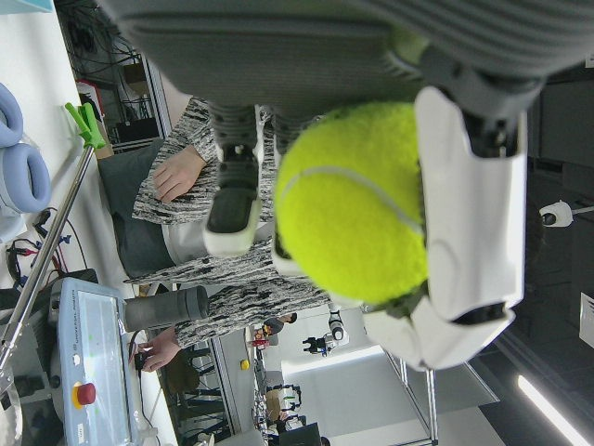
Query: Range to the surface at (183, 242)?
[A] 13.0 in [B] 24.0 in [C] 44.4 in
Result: C
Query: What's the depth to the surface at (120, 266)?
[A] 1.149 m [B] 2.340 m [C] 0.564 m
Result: A
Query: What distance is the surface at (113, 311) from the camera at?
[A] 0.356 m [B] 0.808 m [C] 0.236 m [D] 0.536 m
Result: B
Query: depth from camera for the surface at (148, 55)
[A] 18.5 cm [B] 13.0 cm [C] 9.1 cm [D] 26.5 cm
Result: C
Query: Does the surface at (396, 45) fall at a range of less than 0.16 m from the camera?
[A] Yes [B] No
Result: A
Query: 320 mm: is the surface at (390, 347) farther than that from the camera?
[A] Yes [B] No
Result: B
